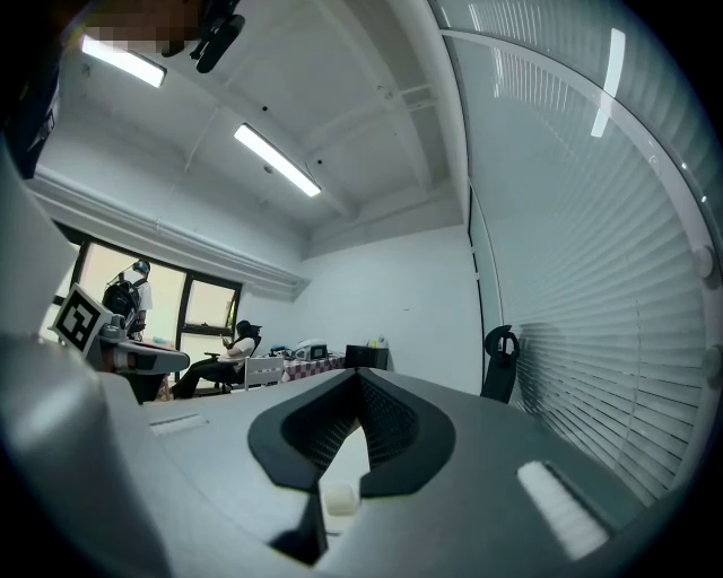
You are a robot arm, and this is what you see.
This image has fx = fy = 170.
<question>Tell me how much more distant pixel [297, 242] is than pixel [276, 187]. [m]</question>
<answer>1.12</answer>
<question>Tell me how much more distant pixel [287, 334] is than pixel [388, 263]. [m]</question>
<answer>0.75</answer>
<question>Tell me how much more distant pixel [290, 206] is than pixel [215, 204]. [m]</question>
<answer>1.00</answer>
